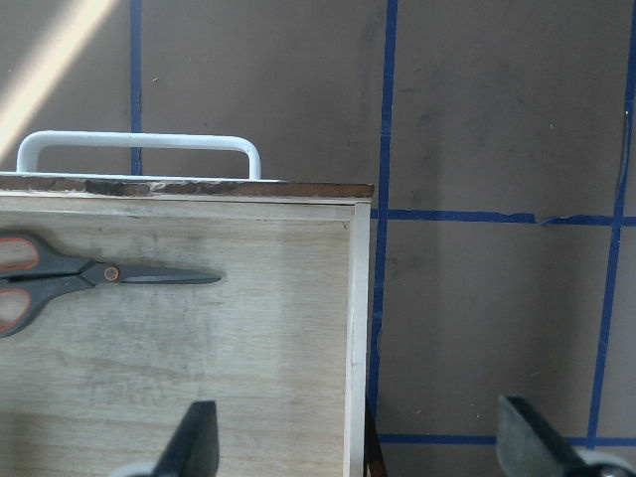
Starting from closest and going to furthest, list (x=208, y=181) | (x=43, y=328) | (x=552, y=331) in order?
(x=208, y=181)
(x=43, y=328)
(x=552, y=331)

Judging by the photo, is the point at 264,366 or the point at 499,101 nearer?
the point at 264,366

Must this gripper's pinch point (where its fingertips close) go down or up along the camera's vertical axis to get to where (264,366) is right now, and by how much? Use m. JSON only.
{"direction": "down", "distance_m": 0.038}

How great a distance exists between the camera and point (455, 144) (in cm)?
44.9

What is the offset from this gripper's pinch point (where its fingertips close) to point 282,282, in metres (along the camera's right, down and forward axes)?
(-0.040, -0.025, 0.192)

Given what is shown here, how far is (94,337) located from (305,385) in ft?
0.54

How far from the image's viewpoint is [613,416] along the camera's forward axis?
485 millimetres

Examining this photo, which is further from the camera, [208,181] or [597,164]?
[597,164]

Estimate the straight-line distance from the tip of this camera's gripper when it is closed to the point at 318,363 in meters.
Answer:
0.20

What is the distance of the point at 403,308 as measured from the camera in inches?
18.44

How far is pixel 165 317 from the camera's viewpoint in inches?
13.78

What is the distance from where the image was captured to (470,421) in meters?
0.48

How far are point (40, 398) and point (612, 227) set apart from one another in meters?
0.53

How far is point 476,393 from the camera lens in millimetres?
480

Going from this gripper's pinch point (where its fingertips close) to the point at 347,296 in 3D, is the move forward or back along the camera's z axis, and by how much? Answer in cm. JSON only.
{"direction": "forward", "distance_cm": 19.3}

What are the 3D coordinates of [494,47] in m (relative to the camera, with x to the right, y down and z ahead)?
(0.166, -0.184, 0.438)

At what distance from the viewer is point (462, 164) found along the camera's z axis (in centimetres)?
45.1

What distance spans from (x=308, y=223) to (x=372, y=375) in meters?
0.21

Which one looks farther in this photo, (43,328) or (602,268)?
(602,268)

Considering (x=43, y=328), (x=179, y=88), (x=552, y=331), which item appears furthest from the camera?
(x=552, y=331)

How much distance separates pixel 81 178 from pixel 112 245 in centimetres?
7.4

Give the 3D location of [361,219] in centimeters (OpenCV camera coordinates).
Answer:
(2.8, -1.4, 30.5)

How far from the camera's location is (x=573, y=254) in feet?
1.52

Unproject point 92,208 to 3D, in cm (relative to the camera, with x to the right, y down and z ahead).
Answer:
(-15.5, -2.2, 31.5)

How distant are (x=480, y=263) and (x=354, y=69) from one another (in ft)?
0.75

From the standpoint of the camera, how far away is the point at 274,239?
0.35 m

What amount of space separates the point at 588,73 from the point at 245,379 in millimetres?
422
